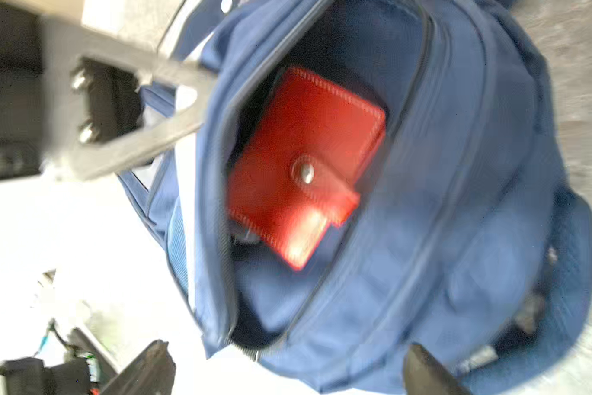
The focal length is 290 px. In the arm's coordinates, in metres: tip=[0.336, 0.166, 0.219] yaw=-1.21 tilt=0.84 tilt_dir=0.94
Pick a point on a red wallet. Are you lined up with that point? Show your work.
Red wallet: pixel (306, 163)
Where the gripper would land if lowered straight down: (345, 319)
Gap right in the picture ≈ -0.006 m
Gap up in the picture ≈ 0.069 m
Picture right, in the arm's axes = (cos(yaw), sin(yaw)) = (cos(-1.21), sin(-1.21)) = (0.353, -0.936)
Picture up, in the arm's axes = (-sin(yaw), cos(yaw)) = (0.936, 0.353)
Move = gap right × picture right + gap up × picture up = -0.006 × (0.353, -0.936) + 0.069 × (0.936, 0.353) = (0.062, 0.030) m
Target = tip + move = (0.336, 0.166) + (0.062, 0.030) = (0.398, 0.196) m
Distance to move = √(0.062² + 0.030²) = 0.069 m
Lined up (within 0.02 m)? 0.069 ≥ 0.02, so no
